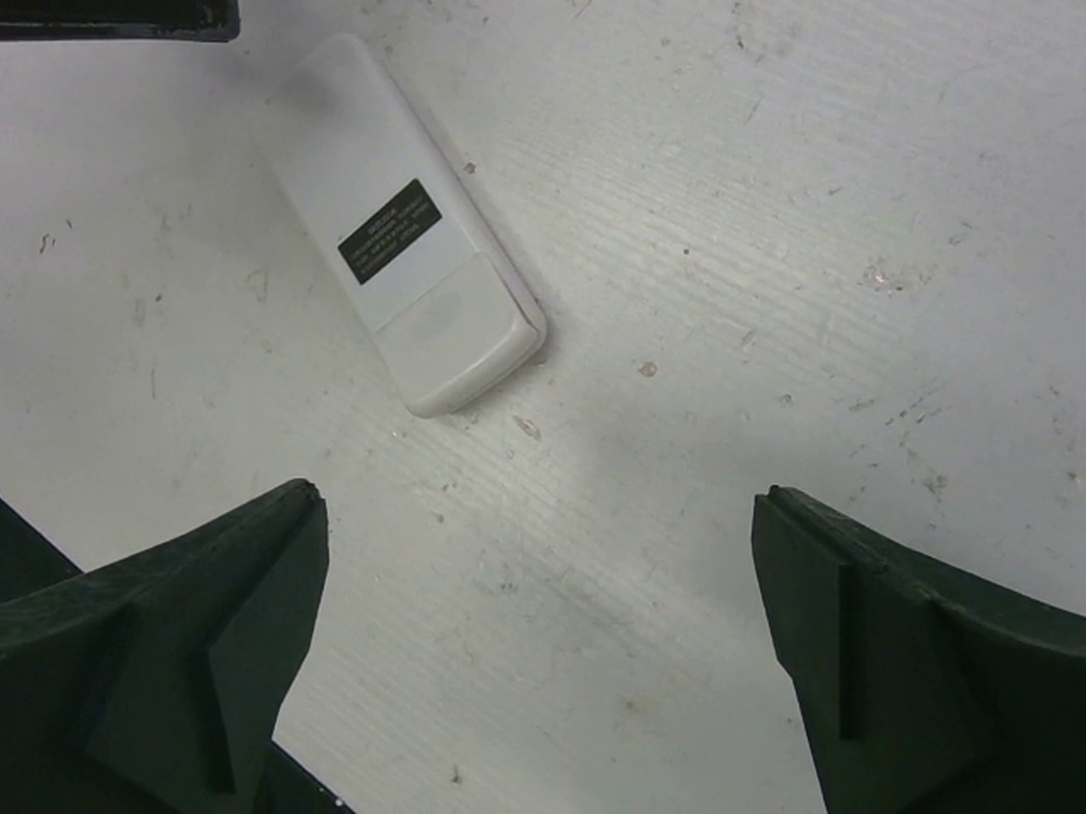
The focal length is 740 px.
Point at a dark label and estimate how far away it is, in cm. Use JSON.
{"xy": [408, 216], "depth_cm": 24.4}
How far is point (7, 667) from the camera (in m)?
0.062
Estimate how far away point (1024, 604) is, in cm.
8.6
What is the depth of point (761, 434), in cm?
22.7
